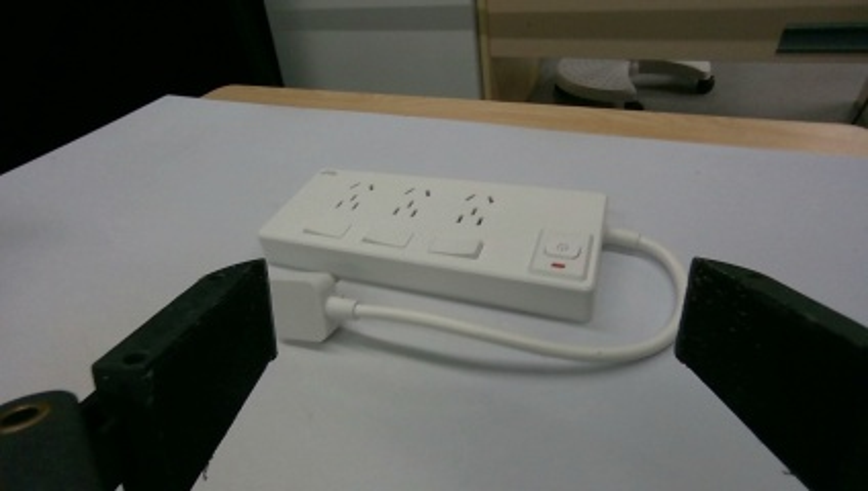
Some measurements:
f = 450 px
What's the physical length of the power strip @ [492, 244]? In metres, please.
~0.210 metres
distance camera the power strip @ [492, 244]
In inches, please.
~9.9 inches
